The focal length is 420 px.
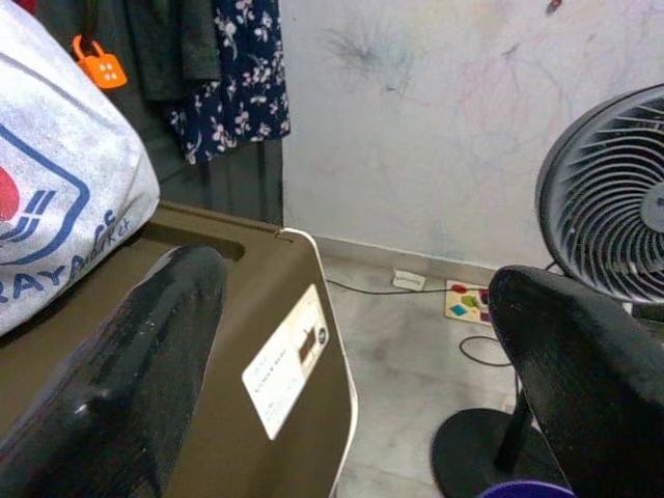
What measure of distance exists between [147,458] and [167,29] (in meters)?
0.804

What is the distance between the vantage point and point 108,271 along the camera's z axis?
0.968 feet

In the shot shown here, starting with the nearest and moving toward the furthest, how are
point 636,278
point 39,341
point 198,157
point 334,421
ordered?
point 39,341 → point 334,421 → point 636,278 → point 198,157

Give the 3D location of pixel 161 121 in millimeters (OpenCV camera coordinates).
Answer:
(-339, -250, 828)

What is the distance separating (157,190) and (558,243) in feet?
1.524

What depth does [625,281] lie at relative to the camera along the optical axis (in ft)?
1.727

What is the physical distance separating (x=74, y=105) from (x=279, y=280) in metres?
0.173

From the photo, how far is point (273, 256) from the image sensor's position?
294 millimetres

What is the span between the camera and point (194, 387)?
83 mm

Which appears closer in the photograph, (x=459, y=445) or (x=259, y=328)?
(x=259, y=328)

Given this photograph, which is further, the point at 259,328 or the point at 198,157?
the point at 198,157

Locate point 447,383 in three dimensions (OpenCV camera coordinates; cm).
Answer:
(28.9, 34.2, 107.3)

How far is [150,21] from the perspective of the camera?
2.306ft

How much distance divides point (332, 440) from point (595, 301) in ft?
1.022

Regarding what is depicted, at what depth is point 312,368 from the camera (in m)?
0.311

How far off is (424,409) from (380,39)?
991mm

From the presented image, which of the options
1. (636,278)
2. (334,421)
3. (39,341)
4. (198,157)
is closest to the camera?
(39,341)

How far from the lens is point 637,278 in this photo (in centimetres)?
52.2

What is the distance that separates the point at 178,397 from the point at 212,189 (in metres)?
1.027

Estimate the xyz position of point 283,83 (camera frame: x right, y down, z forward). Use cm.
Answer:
(-12.9, -42.3, 107.8)

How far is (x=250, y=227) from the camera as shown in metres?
0.327

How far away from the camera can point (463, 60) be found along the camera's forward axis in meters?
1.154
